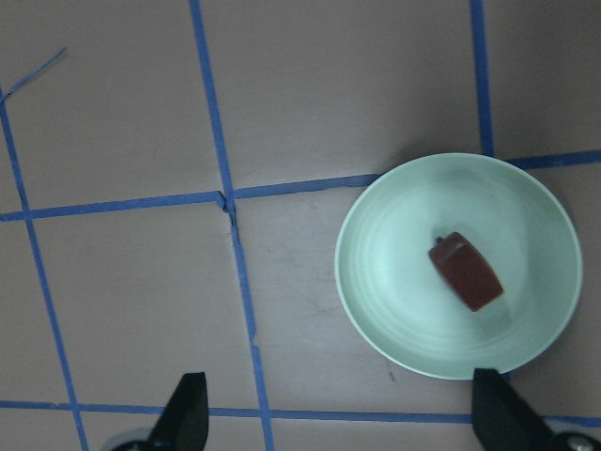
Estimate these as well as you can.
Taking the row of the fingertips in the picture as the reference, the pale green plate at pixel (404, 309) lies above it.
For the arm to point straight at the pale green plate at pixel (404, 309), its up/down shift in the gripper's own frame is 4.7 cm down.
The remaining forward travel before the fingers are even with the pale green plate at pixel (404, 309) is 24.3 cm.
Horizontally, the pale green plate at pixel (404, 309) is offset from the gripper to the right.
